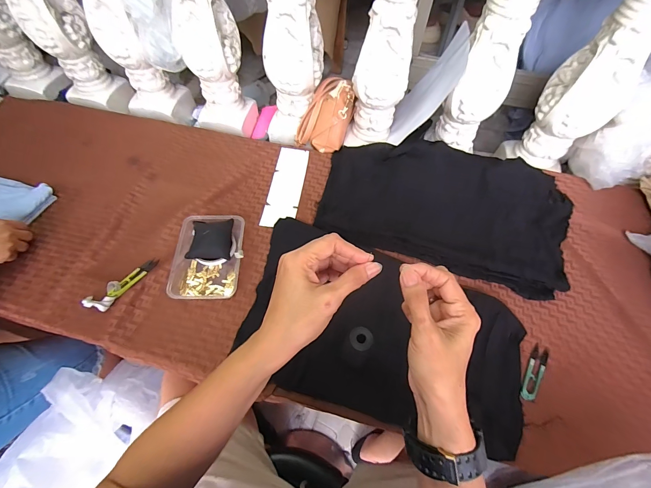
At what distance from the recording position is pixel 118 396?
701 millimetres

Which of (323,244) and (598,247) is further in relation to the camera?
(598,247)

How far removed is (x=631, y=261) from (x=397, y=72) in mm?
589

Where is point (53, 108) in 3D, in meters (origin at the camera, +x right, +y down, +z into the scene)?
(-0.755, -0.378, 0.842)

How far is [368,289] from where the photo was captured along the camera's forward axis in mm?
501

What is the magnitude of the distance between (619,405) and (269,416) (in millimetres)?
910

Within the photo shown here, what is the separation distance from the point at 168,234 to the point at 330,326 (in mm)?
387

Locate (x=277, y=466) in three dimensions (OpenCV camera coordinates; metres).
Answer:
(-0.090, 0.417, 0.567)

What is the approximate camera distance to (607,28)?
0.537m

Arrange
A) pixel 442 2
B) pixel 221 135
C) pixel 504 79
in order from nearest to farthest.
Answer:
pixel 504 79, pixel 221 135, pixel 442 2

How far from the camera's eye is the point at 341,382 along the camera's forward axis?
1.584 feet

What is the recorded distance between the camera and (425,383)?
264 millimetres

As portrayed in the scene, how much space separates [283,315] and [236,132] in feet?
2.327

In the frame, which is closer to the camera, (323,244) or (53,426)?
(323,244)

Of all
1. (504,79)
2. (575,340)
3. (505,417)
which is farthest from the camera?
(504,79)

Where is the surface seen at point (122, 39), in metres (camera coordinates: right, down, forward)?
(-0.466, -0.470, 0.696)

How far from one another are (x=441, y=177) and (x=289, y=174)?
355 millimetres

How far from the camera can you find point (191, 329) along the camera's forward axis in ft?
1.754

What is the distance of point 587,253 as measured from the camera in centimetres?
61.2

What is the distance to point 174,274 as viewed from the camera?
55.1cm

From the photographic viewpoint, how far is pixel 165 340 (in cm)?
51.7

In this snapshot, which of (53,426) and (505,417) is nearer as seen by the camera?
(505,417)

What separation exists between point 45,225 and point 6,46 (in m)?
0.589
